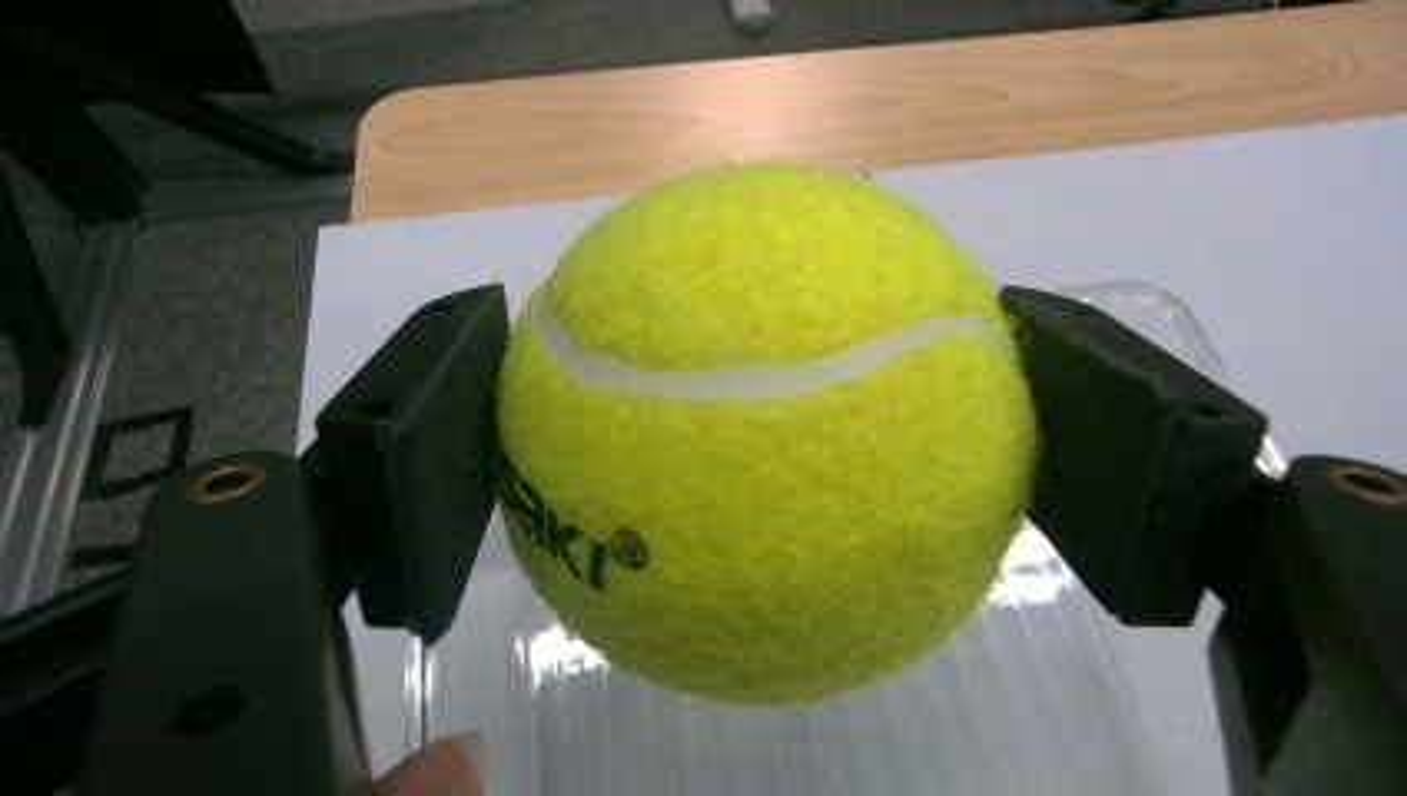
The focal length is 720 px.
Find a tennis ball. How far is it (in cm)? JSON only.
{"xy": [768, 422], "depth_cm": 7.5}
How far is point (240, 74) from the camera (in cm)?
114.0
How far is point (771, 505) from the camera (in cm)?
7.6
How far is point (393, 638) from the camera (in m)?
0.18
